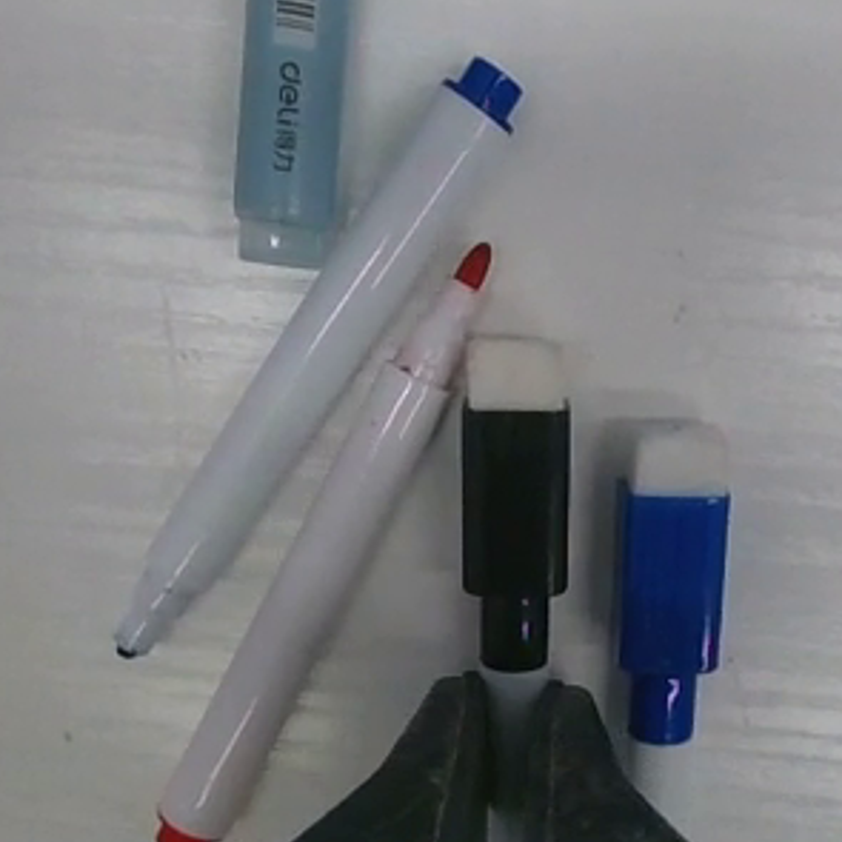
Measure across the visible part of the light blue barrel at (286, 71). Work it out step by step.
Physical size: about 1.1 cm
Edge pixels: (244, 69), (343, 75)
Size in the image = sqrt((343 - 244)^2 + (75 - 69)^2) = 99 px
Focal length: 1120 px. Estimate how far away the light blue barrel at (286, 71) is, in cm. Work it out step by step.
Depth = focal length * physical size / size in the image = 1120 * 1.1 / 99 = 12.4 cm
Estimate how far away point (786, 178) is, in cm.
13.3
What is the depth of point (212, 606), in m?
0.14
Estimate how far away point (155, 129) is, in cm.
12.8
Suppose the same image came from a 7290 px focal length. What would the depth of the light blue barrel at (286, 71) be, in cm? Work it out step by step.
Depth = focal length * physical size / size in the image = 7290 * 1.1 / 99 = 81.0 cm
